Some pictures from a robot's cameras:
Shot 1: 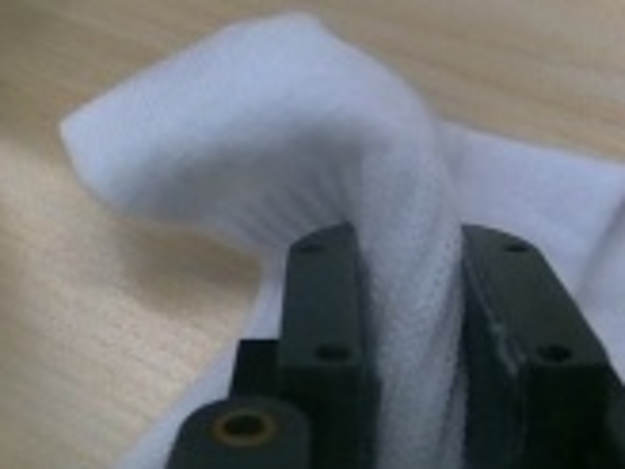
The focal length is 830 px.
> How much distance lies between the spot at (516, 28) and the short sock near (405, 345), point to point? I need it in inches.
3.0 inches
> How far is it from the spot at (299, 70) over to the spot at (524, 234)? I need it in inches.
1.4 inches
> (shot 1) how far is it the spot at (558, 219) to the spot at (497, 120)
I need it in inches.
1.3 inches
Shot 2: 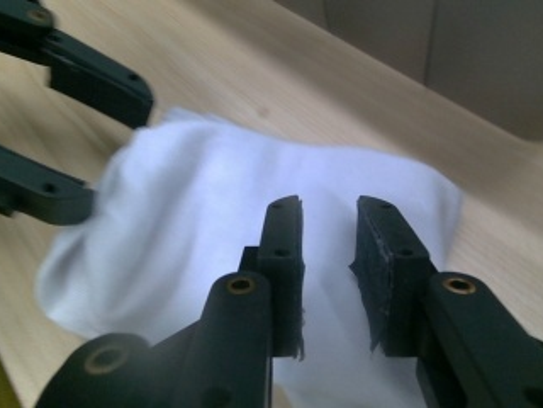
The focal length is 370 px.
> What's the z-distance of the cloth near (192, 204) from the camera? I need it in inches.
4.6 inches
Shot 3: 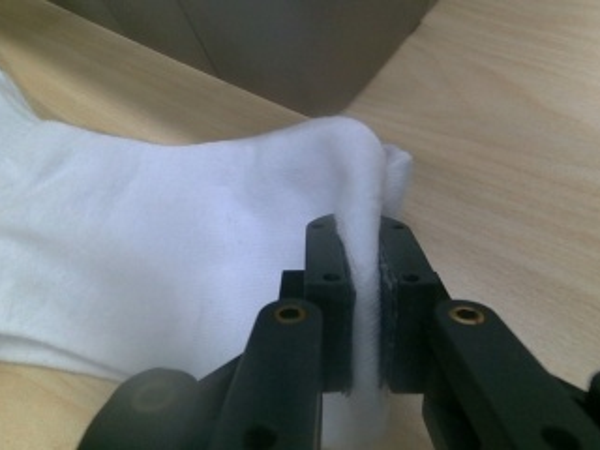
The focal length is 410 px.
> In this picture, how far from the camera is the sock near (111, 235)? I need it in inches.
5.2 inches
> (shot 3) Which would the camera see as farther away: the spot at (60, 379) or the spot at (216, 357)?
The spot at (60, 379)
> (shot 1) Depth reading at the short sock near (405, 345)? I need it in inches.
3.5 inches
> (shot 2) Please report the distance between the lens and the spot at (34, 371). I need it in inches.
5.9 inches
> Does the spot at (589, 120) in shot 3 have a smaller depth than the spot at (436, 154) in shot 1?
No
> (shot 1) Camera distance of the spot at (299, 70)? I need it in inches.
4.3 inches
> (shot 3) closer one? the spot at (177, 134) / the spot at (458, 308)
The spot at (458, 308)
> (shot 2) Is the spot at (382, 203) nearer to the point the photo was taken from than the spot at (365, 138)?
Yes
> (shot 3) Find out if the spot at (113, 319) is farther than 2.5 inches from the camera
Yes
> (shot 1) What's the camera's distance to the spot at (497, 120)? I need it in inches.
5.3 inches
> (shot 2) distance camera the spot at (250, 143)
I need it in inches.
5.3 inches
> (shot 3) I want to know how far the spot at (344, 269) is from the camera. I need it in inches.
3.1 inches
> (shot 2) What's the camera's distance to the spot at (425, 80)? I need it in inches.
6.1 inches
